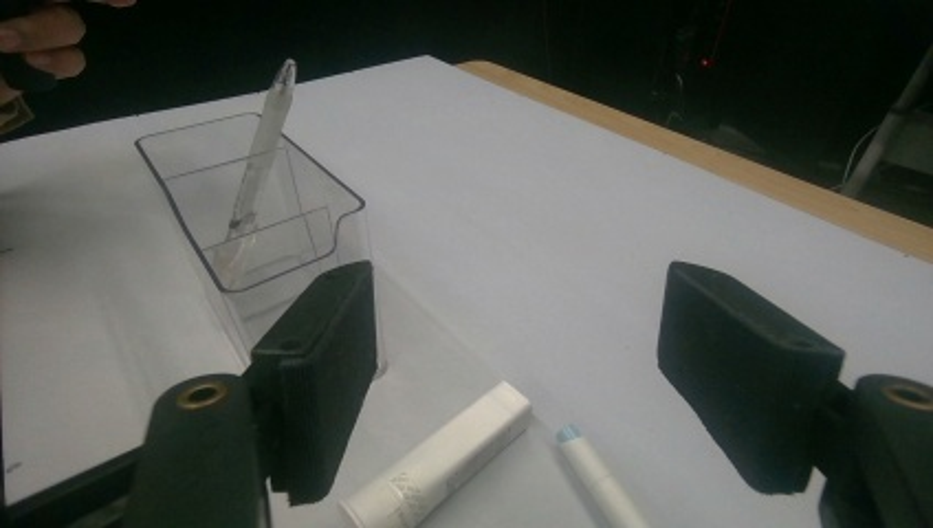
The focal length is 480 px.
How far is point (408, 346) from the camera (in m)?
0.27
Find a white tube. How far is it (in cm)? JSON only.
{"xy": [392, 502], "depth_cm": 17.7}
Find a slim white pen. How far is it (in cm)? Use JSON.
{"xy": [610, 498], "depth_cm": 19.1}
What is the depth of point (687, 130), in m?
2.13
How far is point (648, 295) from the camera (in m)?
0.30
